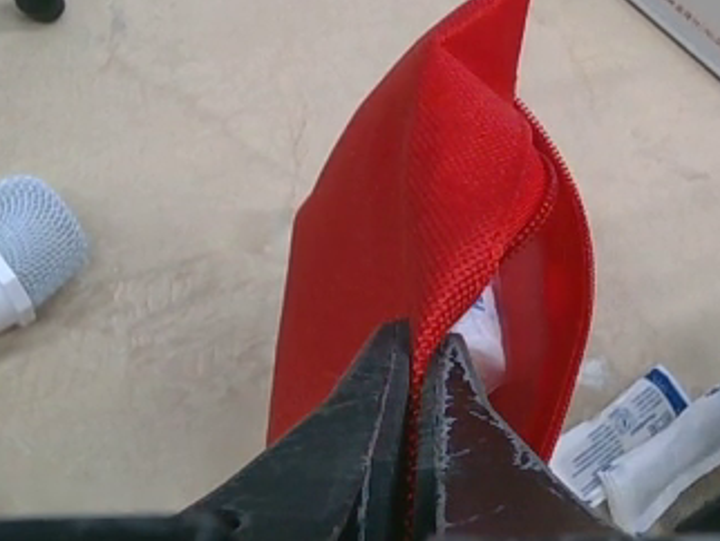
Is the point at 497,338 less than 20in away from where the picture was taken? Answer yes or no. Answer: yes
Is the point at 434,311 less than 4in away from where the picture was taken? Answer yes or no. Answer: no
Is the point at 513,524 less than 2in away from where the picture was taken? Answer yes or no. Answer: no
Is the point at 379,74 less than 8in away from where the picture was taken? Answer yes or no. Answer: no
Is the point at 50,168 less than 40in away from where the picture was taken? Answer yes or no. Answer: yes
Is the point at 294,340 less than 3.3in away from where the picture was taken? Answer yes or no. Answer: no
